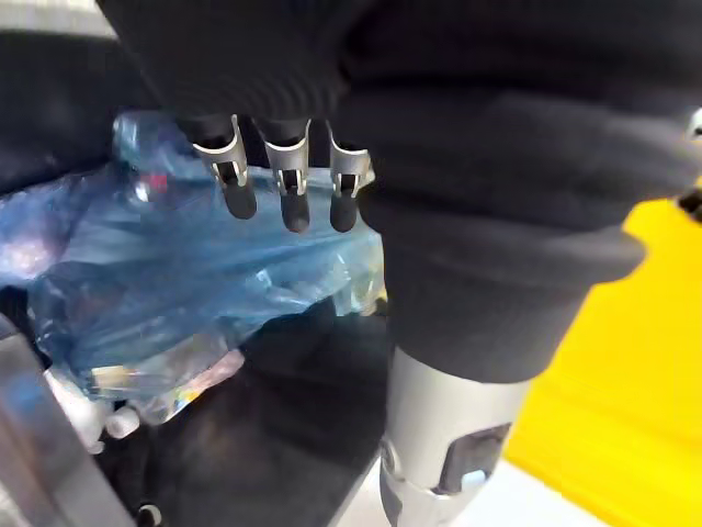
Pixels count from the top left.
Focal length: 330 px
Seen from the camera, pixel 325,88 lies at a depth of 65 millimeters.
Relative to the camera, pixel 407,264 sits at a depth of 70 millimeters.
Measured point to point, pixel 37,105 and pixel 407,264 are 240 millimeters apart.
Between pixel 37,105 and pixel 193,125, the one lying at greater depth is pixel 37,105.
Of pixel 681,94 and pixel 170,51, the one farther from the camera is pixel 170,51.
